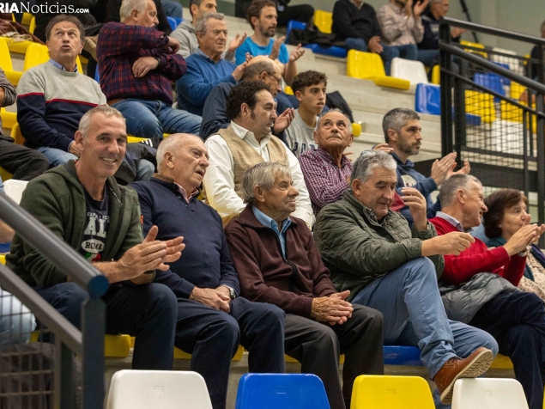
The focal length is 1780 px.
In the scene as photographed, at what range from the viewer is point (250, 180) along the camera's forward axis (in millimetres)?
7560

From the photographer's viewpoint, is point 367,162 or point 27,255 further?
point 367,162

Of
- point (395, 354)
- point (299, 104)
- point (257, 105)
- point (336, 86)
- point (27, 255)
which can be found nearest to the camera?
point (27, 255)

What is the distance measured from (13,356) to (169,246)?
1.50 meters

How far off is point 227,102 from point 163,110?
1.24 m

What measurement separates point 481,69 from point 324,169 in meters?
4.38

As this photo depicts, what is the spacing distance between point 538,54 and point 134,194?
21.0ft

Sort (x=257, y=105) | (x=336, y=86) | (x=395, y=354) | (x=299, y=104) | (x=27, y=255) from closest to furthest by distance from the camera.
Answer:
(x=27, y=255)
(x=395, y=354)
(x=257, y=105)
(x=299, y=104)
(x=336, y=86)

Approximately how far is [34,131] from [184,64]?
6.67 ft

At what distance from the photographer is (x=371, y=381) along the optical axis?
19.6ft

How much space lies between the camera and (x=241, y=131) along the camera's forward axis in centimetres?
886

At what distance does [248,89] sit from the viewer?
9016 millimetres

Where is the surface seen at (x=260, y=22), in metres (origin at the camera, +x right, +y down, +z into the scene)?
(-0.08, -1.27, 12.48)

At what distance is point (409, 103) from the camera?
1467 centimetres

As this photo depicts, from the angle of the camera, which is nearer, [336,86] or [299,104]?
[299,104]

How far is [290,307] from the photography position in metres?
6.97

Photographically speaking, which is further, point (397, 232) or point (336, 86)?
point (336, 86)

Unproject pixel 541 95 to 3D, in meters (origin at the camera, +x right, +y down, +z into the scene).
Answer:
(1.67, -0.67, 11.03)

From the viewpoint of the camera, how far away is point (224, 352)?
20.1 ft

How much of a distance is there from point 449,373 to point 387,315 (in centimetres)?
70

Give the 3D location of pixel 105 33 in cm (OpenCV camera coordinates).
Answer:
(-95, -98, 1017)

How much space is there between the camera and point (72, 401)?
375 centimetres

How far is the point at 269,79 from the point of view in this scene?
10.2 meters
